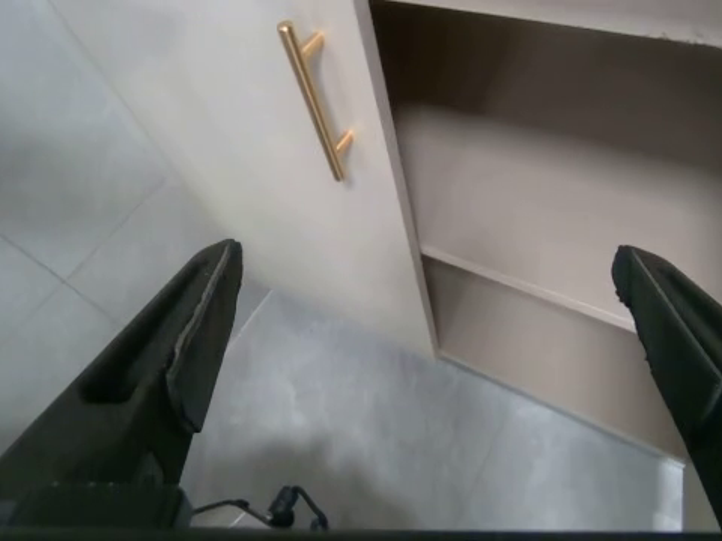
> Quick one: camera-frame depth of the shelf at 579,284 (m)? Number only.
0.481
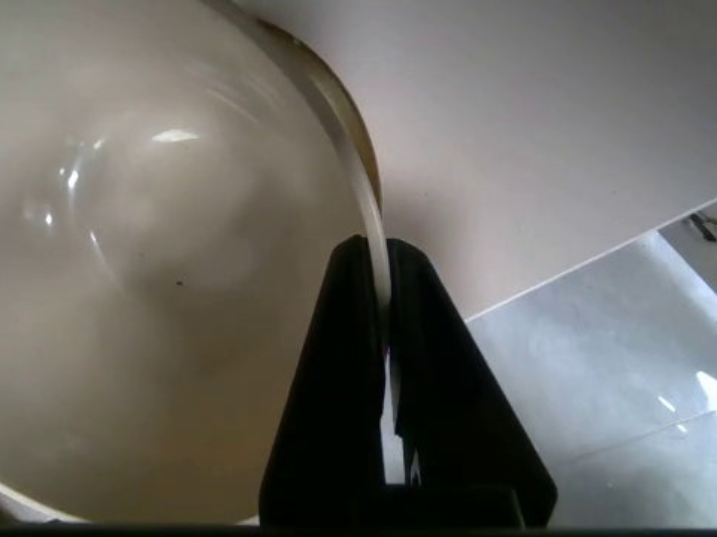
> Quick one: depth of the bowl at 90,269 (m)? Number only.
0.169
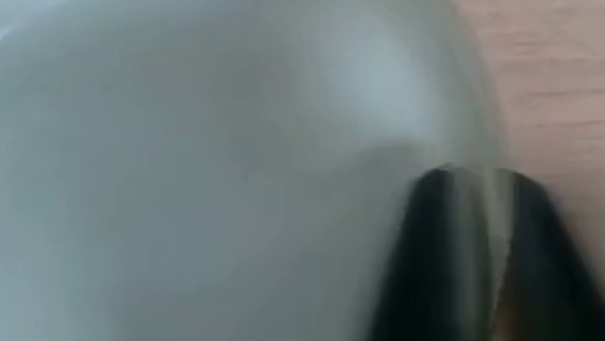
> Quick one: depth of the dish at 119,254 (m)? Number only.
0.161
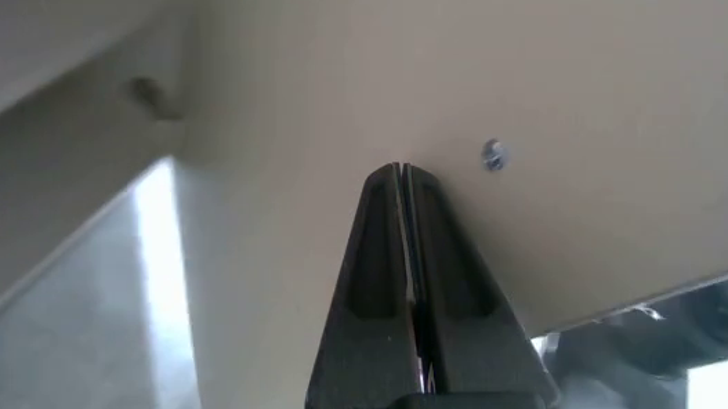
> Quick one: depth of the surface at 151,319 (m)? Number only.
0.628
